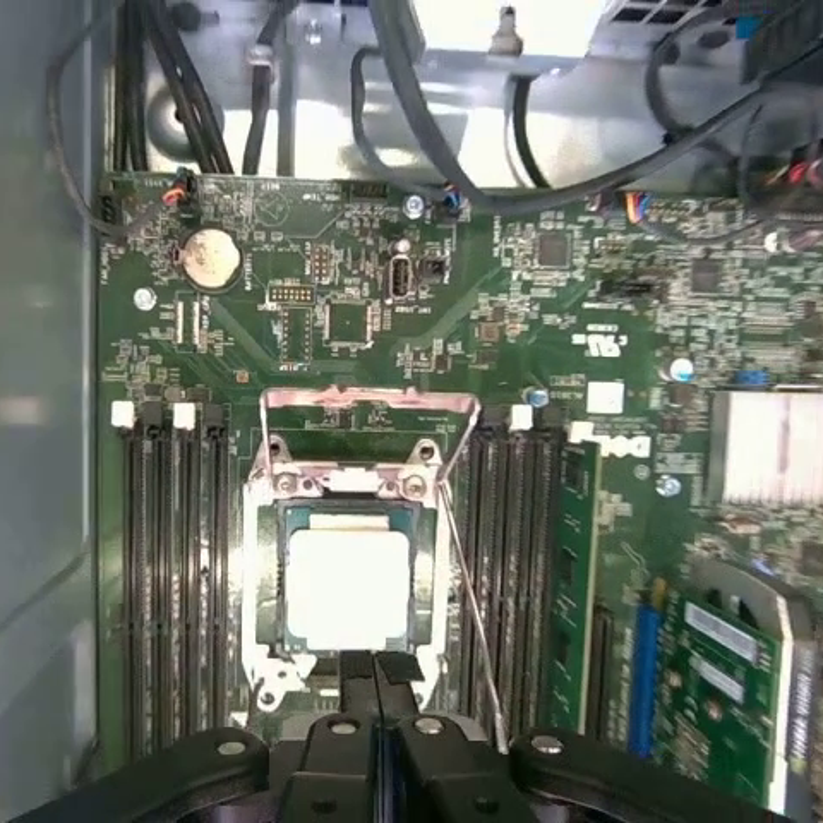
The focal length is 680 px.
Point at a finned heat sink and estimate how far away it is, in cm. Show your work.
Pixel: (779, 446)
Opposite edges: (775, 502), (778, 391)
Size in pixels = sqrt((778 - 775)^2 + (502 - 391)^2) = 111 px
Real size ≈ 4.2 cm
Distance from the camera = focal length * real size / size in pixels = 680 * 4.2 / 111 = 25.7 cm
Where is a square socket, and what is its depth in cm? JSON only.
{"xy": [266, 568], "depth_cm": 25.0}
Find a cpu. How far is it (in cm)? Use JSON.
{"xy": [347, 585], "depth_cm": 24.6}
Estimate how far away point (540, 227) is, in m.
0.248
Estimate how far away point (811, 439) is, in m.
0.249
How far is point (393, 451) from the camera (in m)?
0.251
